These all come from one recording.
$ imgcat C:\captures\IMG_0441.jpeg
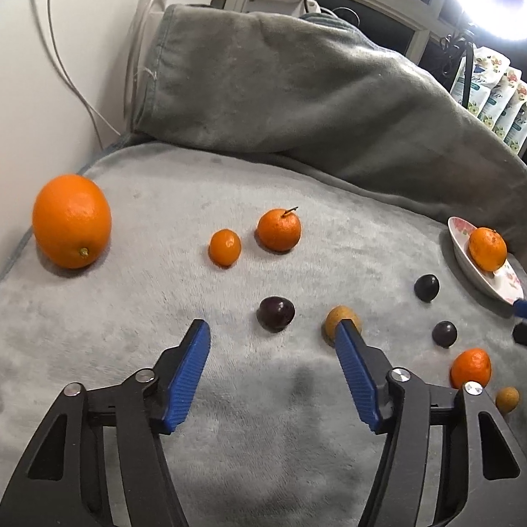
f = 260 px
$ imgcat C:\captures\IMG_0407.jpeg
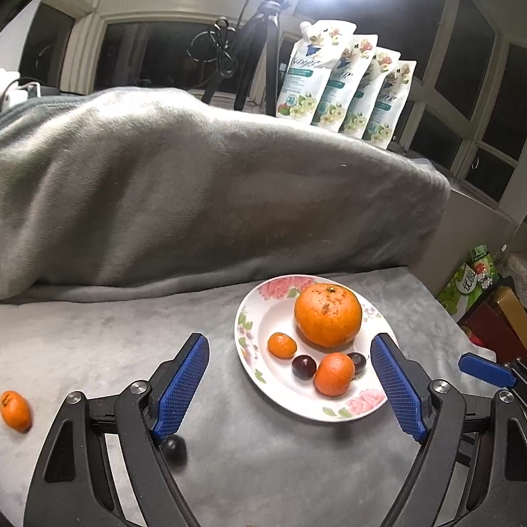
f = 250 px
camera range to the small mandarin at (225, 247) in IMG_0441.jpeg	18.9 centimetres
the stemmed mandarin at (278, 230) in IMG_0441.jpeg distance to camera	21.1 centimetres
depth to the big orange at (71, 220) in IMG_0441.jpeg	12.9 centimetres
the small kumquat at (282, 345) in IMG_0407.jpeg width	2.9 centimetres
